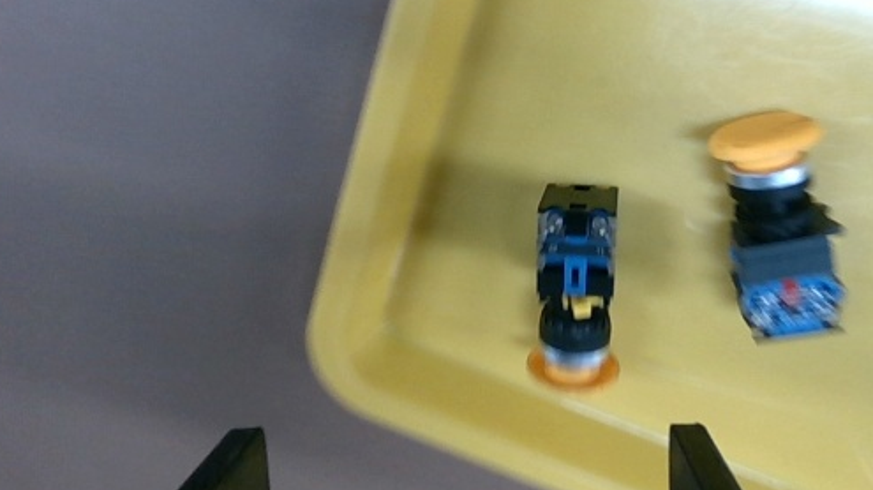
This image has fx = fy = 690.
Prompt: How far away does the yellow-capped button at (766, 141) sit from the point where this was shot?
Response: It's roughly 240 millimetres from the lens.

